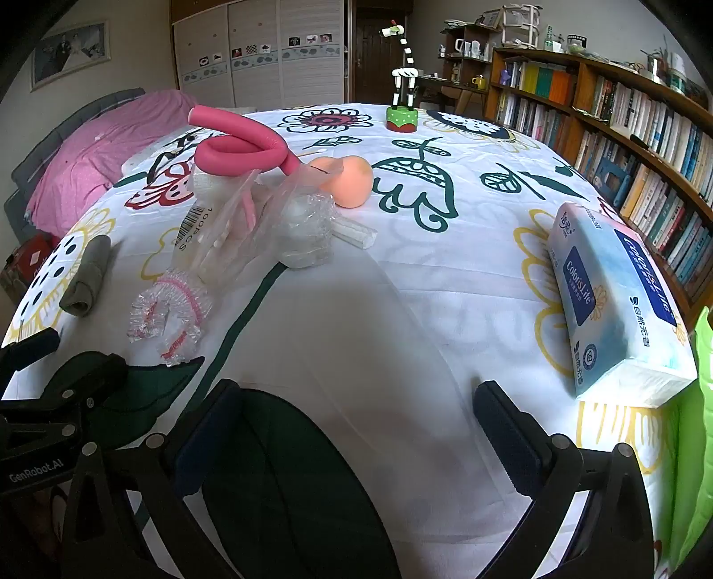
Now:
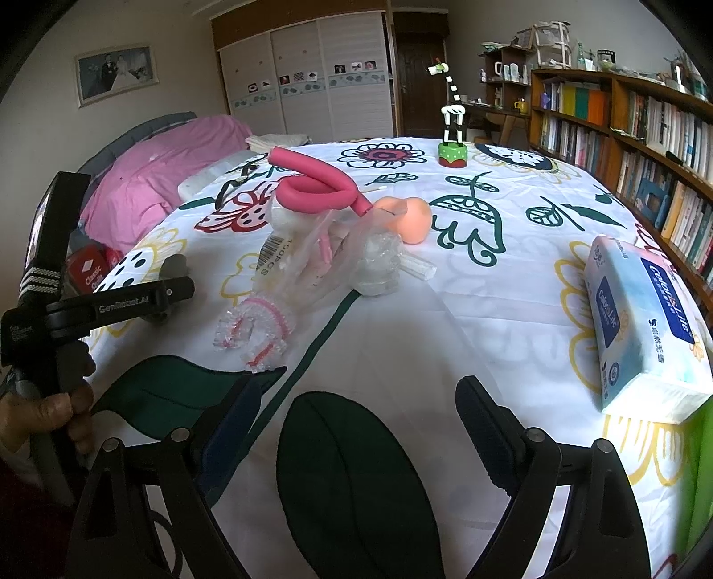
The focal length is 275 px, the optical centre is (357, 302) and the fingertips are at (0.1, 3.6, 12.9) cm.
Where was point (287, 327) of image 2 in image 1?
[201, 310]
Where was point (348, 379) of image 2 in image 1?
[273, 371]
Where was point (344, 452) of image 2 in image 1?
[274, 462]
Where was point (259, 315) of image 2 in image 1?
[171, 297]
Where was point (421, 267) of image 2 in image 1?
[359, 233]
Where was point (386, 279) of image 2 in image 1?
[315, 248]
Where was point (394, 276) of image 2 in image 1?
[325, 244]
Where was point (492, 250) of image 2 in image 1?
[442, 215]
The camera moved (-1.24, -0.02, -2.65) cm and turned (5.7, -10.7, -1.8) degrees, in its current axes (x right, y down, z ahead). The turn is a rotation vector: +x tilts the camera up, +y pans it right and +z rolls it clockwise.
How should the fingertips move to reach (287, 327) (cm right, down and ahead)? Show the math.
Same point in image 1: (201, 310)
Lens distortion: too large to triangulate
Depth by eye ≈ 15.9 cm
Right of the camera = (x − centre x) × depth ÷ focal length = (287 − 357) × 15.9 ÷ 275 = -4.0 cm
Down from the camera = (y − centre y) × depth ÷ focal length = (327 − 302) × 15.9 ÷ 275 = 1.4 cm
Offset = (right, down, depth) − fingertips = (-4.0, 1.4, 15.9) − (0.1, 3.6, 12.9) = (-4.1, -2.2, 3.0) cm
Between the fingers? no
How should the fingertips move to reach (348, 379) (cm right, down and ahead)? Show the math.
Same point in image 1: (273, 371)
Lens distortion: too large to triangulate
Depth by eye ≈ 14.4 cm
Right of the camera ≈ -0.5 cm
Down from the camera ≈ 4.2 cm
Offset = (right, down, depth) − fingertips = (-0.5, 4.2, 14.4) − (0.1, 3.6, 12.9) = (-0.6, 0.6, 1.5) cm
Between the fingers? maybe
